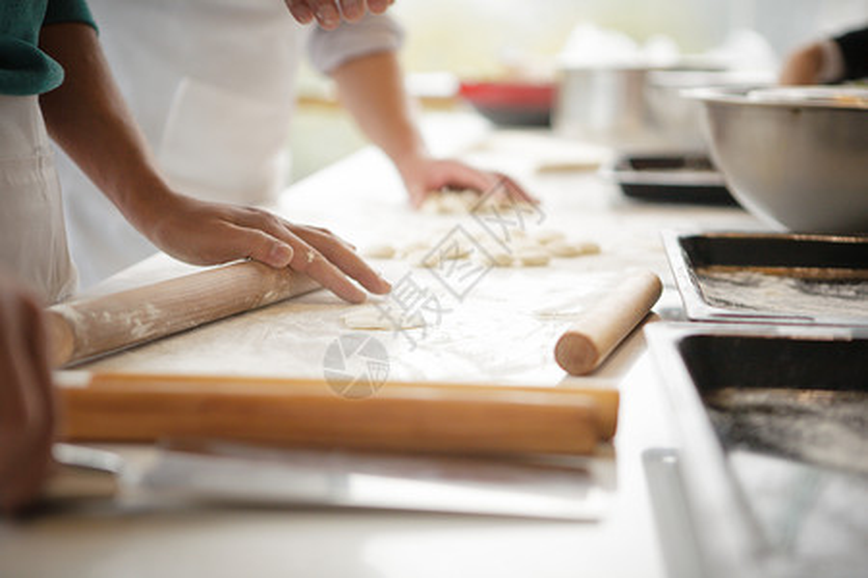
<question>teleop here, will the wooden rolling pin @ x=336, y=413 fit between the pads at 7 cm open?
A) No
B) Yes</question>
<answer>B</answer>
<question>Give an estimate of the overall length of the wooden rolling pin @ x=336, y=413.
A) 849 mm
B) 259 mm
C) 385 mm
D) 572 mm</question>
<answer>C</answer>
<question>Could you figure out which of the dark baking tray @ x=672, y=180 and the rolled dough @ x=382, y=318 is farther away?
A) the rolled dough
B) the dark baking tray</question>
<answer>B</answer>
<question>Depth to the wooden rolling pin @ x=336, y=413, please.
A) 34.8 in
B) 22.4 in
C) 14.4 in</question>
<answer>A</answer>
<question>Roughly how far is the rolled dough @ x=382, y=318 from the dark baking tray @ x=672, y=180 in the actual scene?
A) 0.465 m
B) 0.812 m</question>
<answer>B</answer>
